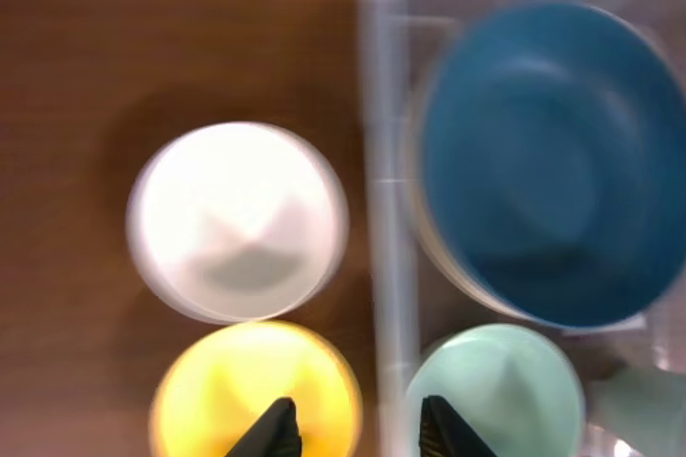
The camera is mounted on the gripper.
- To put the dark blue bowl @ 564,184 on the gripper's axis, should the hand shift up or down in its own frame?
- Down.
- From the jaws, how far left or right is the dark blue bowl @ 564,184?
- 14.4 cm to the right.
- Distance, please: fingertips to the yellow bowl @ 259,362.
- About 23.9 cm.
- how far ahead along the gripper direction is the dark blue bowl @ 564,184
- About 25.0 cm.
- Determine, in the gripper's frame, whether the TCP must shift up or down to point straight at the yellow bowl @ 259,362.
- Down.
